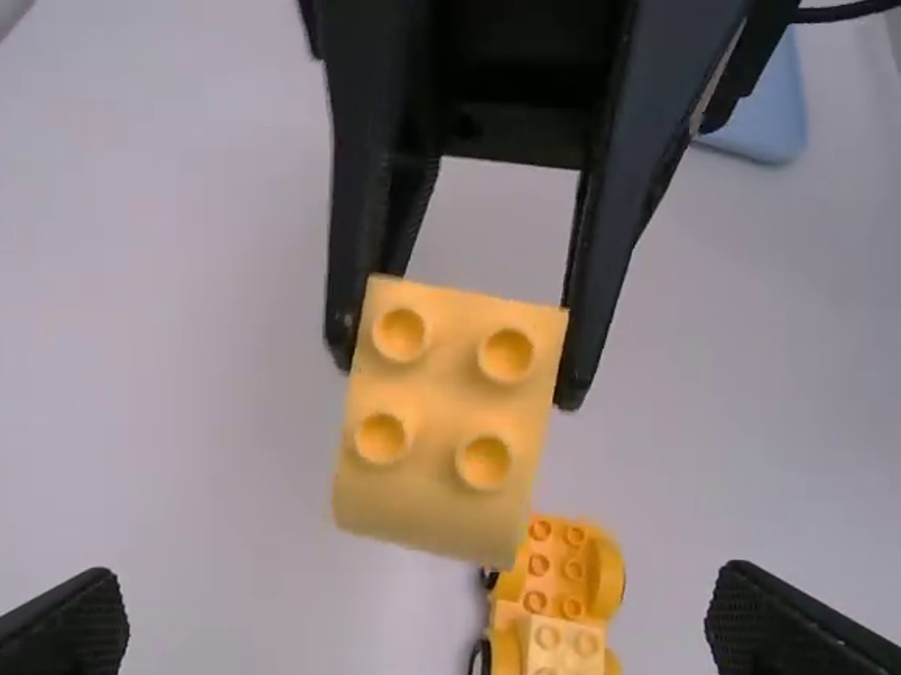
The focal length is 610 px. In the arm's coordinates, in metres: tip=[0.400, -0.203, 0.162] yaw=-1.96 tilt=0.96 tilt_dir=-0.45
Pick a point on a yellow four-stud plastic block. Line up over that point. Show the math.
Yellow four-stud plastic block: at (450, 420)
Where the gripper would land: (382, 671)
Gap right in the image ≈ 0.004 m
Gap up in the image ≈ 0.024 m
Image right, in the arm's axes = (cos(yaw), sin(yaw)) = (cos(-1.96), sin(-1.96)) = (-0.379, -0.925)
Image up, in the arm's axes = (-sin(yaw), cos(yaw)) = (0.925, -0.379)
Move = gap right * image right + gap up * image up = 0.004 * (-0.379, -0.925) + 0.024 * (0.925, -0.379) = (0.021, -0.013) m
New position = tip + move = (0.400, -0.203) + (0.021, -0.013) = (0.421, -0.216) m
Distance to move = sqrt(0.021^2 + (-0.013)^2) = 0.025 m
Lined up before moving (within 0.02 m)? 0.025 >= 0.02, so no
